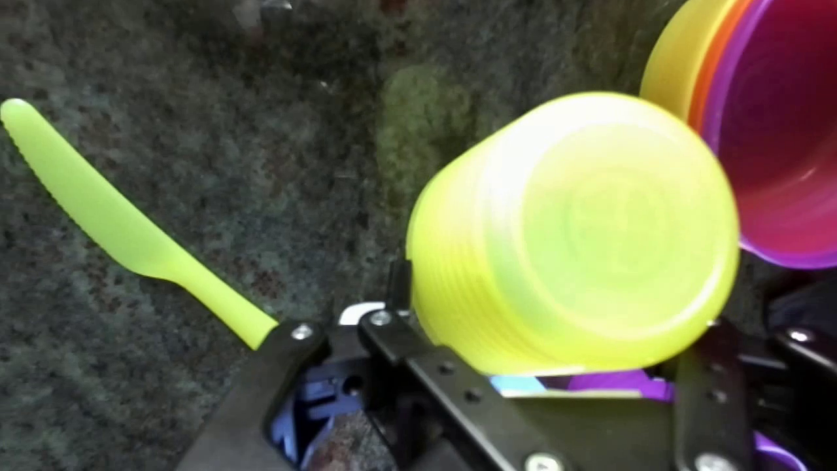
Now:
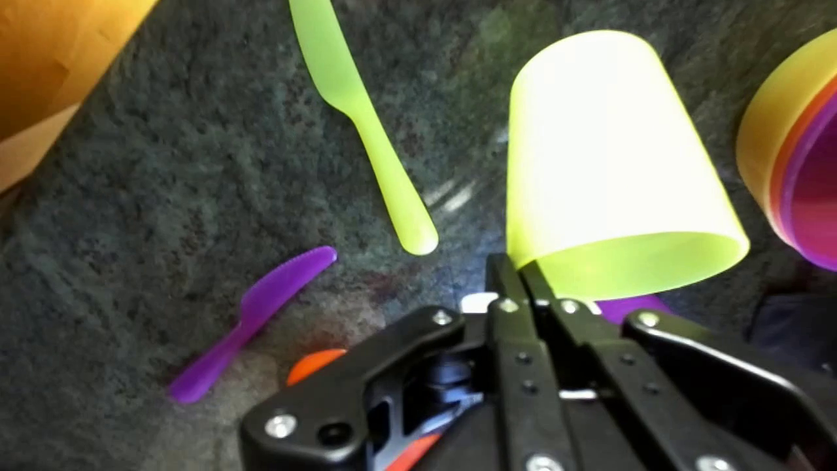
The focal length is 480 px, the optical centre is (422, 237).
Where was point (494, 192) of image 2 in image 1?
hidden
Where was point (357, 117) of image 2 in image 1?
[183, 279]
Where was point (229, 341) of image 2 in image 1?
out of view
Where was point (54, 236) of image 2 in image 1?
out of view
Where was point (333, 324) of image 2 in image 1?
out of view
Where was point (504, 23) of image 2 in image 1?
[311, 117]
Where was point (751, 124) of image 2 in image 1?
hidden
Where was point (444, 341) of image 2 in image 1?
on the gripper
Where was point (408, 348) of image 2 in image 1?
on the gripper
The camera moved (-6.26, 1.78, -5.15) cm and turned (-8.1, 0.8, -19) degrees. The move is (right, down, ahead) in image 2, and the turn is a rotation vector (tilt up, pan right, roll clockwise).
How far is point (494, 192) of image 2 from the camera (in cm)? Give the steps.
Same point in image 1: hidden, so can't triangulate
Estimated depth ~ 27.4 cm
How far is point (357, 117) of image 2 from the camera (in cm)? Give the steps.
Same point in image 1: (183, 279)
Lens distortion: small
With the camera's turn undone = (183, 279) rotated by (8.1, -0.8, 19) degrees = (183, 130)
Disparity in x = 183 - 357 = -174 px
Pixels from centre = 183 - 422 = -239 px
Depth = (focal length * move right - pixels from centre * move ahead) / disparity = (480 * (-6.26) - (-239) * (-5.15)) / (-174) = (-3004.8 - 1230.85) / (-174) = -4235.65 / (-174) = 24.3 cm
